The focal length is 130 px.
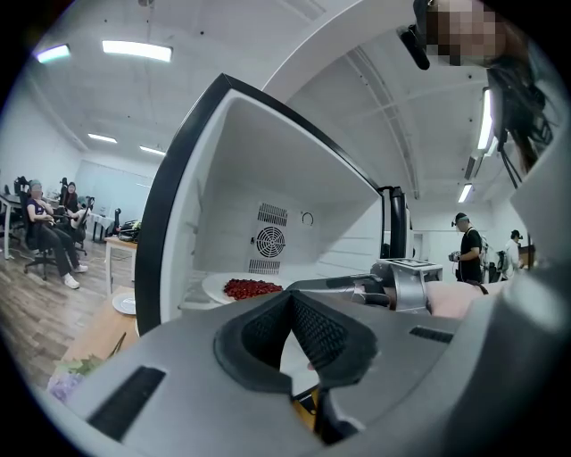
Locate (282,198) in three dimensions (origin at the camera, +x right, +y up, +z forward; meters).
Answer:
(-0.012, 0.080, 0.371)

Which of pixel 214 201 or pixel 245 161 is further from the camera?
pixel 214 201

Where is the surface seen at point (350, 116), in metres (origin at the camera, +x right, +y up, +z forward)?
(1.166, 2.037, 1.929)

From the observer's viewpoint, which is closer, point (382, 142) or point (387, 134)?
point (387, 134)

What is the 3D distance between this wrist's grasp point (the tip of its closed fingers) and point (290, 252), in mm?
275

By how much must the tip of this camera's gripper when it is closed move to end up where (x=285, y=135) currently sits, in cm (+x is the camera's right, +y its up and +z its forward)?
(-0.9, 17.8, 5.2)

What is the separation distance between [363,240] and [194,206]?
35.2 centimetres

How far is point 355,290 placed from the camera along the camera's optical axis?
0.12 metres

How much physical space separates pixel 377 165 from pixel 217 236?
3991 millimetres

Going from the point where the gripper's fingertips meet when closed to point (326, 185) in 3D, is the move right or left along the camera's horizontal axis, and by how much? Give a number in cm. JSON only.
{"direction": "right", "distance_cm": 8.1}

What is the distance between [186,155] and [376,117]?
10.020ft

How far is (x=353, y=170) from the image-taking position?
0.721 ft

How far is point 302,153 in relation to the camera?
19.3 cm

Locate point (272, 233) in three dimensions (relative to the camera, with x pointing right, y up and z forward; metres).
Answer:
(-0.037, -0.017, 0.349)

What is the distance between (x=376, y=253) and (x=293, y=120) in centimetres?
31.5

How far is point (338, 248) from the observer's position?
1.211 ft

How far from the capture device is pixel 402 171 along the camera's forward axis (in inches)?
109.88

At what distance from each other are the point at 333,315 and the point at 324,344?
0.073 feet

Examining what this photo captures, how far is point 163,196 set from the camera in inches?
3.00

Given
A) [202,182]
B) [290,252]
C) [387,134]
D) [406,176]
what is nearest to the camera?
[202,182]

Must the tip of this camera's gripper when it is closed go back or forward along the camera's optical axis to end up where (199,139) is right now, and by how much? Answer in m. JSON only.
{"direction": "back", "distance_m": 0.020}

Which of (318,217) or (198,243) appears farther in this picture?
(318,217)

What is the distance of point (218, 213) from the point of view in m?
0.28

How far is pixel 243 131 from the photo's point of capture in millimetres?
153

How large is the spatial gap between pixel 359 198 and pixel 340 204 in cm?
6.8

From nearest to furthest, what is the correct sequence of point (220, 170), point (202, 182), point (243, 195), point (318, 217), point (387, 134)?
point (202, 182) < point (220, 170) < point (243, 195) < point (318, 217) < point (387, 134)

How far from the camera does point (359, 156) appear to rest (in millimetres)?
2852
